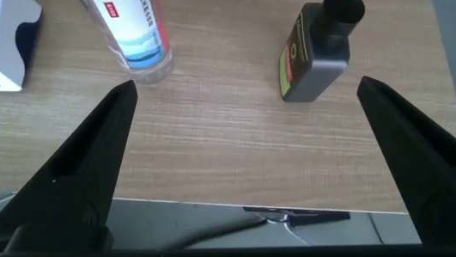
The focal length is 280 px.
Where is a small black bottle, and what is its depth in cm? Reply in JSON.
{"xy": [315, 57], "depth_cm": 22.5}
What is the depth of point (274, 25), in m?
0.36
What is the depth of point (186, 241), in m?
0.92
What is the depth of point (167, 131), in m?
0.30
